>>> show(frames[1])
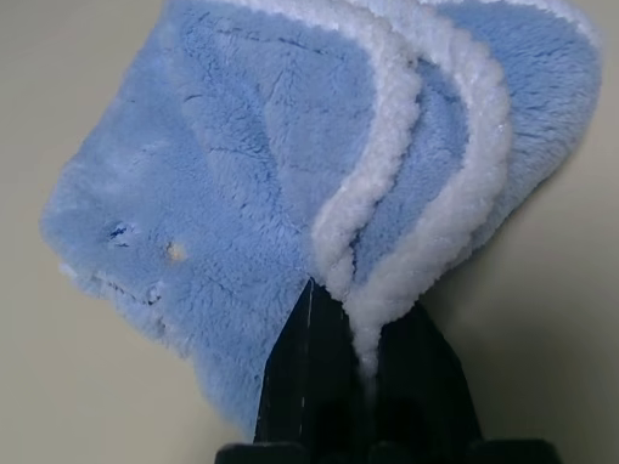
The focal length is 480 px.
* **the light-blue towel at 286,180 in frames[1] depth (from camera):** 6.0 inches
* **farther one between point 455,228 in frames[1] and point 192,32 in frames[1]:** point 192,32 in frames[1]
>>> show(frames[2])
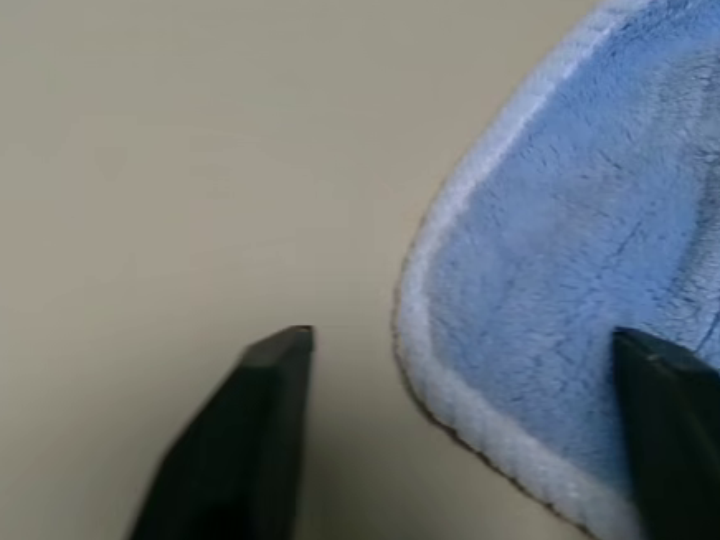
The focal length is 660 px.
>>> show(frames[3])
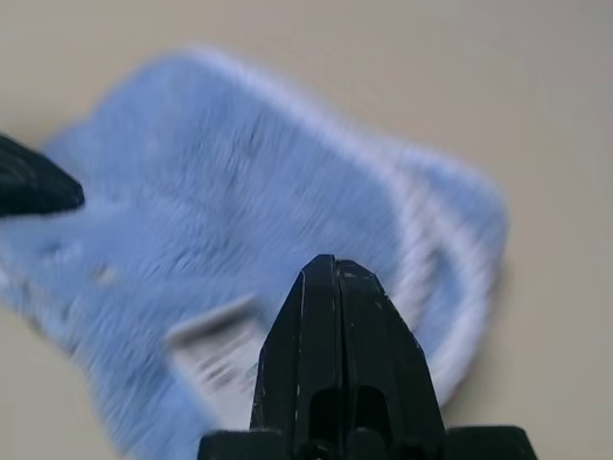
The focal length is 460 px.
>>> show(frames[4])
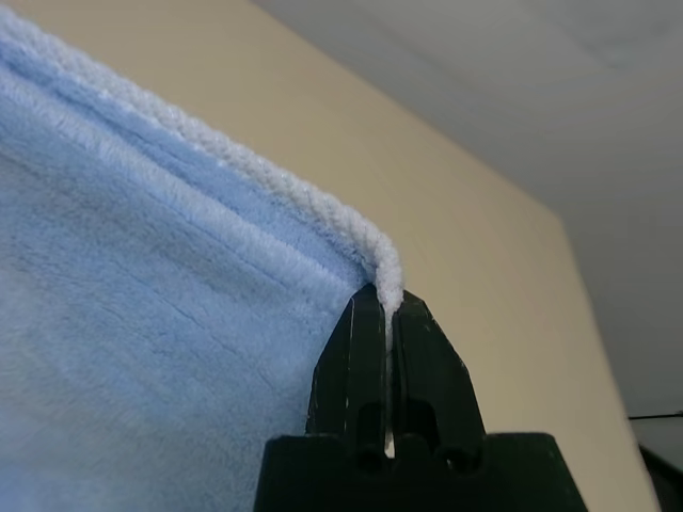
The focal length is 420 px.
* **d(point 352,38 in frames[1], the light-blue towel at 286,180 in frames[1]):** 2.0 inches
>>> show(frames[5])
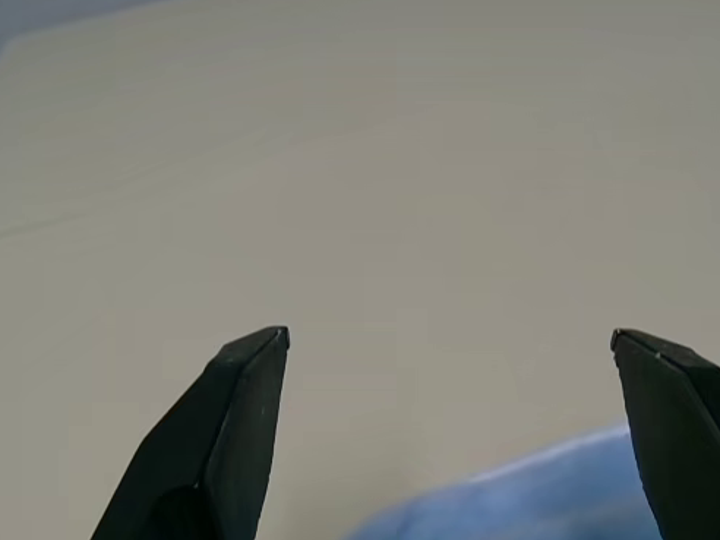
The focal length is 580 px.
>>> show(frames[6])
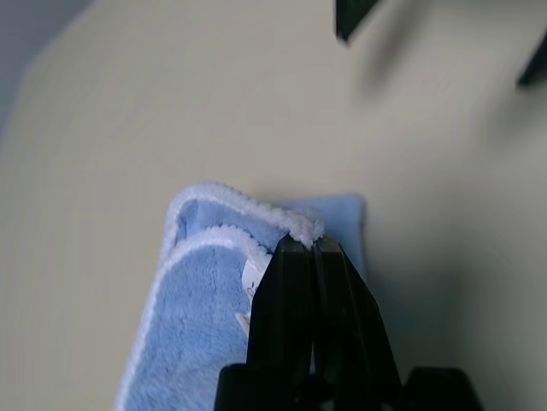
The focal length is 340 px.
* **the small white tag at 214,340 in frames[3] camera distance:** 5.4 inches
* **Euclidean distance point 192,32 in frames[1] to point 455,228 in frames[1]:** 5.0 inches
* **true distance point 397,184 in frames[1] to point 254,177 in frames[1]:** 1.9 inches
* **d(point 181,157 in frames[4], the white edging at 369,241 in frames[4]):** 2.7 inches
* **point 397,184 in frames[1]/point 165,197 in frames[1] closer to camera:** point 397,184 in frames[1]
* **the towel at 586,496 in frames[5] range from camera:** 7.2 inches
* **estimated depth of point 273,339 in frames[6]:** 2.9 inches
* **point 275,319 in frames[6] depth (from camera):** 3.1 inches
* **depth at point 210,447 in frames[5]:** 3.1 inches
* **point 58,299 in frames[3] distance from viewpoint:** 5.5 inches
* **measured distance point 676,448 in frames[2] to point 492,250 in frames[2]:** 2.0 inches
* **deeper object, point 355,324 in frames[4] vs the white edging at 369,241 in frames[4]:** the white edging at 369,241 in frames[4]
